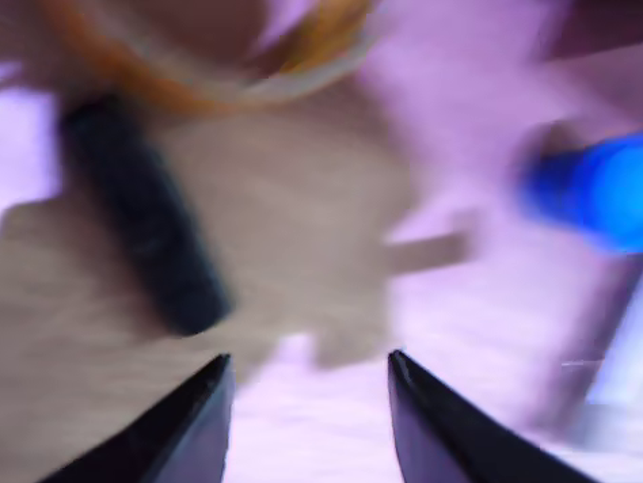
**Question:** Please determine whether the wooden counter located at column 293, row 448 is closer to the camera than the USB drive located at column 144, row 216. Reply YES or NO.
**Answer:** NO

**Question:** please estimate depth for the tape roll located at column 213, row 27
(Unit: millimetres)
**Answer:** Approximately 179 millimetres.

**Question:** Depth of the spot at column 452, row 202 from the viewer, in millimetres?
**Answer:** 221 millimetres, roughly.

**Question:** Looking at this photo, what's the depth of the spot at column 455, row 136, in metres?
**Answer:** It's roughly 0.220 metres from the lens.

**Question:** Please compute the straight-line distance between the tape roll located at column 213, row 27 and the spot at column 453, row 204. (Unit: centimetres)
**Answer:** Roughly 10.2 centimetres.

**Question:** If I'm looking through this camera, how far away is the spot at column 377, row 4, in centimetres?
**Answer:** The camera is 14.9 centimetres from the spot at column 377, row 4.

